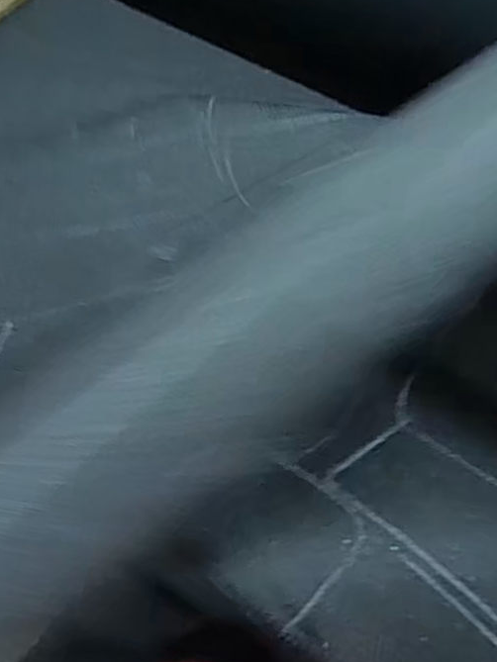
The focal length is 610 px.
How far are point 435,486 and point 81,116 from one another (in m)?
0.384

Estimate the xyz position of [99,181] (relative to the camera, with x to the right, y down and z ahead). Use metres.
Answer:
(-0.113, -0.113, 0.456)

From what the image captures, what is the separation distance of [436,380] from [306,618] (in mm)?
201

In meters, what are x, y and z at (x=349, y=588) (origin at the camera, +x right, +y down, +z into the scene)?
(0.050, 0.127, 0.303)

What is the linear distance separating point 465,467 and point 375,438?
55mm

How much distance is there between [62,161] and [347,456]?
307 mm

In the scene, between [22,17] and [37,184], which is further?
[22,17]

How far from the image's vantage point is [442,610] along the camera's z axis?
31.1cm

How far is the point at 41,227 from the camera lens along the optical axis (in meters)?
0.427

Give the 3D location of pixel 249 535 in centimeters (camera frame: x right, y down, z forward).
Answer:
(0.1, 10.3, 30.5)

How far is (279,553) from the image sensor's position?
30.5 cm

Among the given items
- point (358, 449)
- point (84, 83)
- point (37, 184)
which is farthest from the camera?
point (84, 83)

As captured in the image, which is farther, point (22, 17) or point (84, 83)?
point (22, 17)

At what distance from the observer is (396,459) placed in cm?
35.0

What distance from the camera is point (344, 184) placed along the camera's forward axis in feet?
0.632

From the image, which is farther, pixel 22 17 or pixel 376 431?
pixel 22 17

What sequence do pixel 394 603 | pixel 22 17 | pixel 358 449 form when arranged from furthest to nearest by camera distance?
1. pixel 22 17
2. pixel 358 449
3. pixel 394 603

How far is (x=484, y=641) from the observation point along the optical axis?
0.314m

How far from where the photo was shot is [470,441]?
42.8cm

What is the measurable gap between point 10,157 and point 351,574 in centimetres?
38.1

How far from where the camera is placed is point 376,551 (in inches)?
12.21

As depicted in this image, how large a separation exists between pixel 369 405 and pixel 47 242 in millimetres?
244

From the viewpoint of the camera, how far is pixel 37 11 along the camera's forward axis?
1.968 feet
